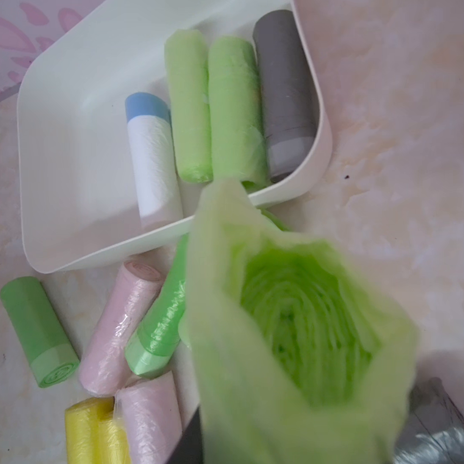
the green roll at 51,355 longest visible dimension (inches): 6
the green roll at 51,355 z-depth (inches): 14
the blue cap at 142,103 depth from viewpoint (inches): 12
